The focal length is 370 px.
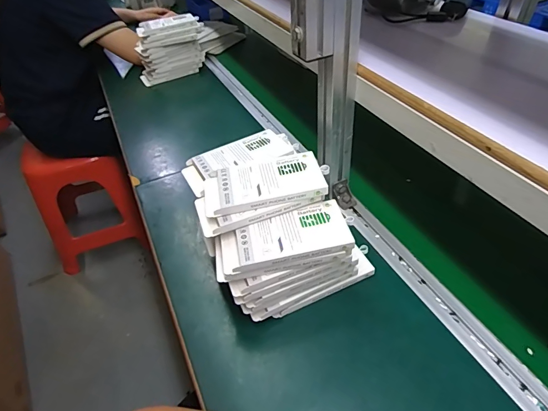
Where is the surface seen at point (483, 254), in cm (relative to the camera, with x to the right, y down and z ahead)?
(39.0, 9.0, 68.7)

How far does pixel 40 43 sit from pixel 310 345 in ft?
3.348

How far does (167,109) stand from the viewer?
1051mm

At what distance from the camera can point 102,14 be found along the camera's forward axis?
40.04 inches

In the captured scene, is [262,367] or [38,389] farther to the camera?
[38,389]

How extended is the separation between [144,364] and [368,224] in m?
1.004

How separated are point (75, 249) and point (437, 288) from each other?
1295 mm

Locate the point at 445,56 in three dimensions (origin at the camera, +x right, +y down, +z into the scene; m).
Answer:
(0.284, -0.246, 0.598)

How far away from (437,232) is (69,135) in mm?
1120

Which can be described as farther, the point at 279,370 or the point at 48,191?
the point at 48,191

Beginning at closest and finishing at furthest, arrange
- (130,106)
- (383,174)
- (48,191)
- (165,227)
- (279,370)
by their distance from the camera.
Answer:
(279,370), (165,227), (383,174), (130,106), (48,191)

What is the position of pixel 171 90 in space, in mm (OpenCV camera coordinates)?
(-288, -324, 1035)

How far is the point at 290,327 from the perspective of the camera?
0.475 metres

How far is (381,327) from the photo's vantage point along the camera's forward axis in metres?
0.466

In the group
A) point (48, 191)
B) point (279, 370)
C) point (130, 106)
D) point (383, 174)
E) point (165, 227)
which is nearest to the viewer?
point (279, 370)

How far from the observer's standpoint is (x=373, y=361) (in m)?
0.436

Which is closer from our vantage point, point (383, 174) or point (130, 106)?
point (383, 174)

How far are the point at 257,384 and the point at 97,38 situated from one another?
3.217 ft

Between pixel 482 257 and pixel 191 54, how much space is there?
0.855 metres

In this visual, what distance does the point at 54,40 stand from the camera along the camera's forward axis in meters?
0.982

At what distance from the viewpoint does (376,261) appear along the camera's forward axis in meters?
0.531

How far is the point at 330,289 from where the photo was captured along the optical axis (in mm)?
497

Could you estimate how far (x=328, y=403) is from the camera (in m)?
0.408
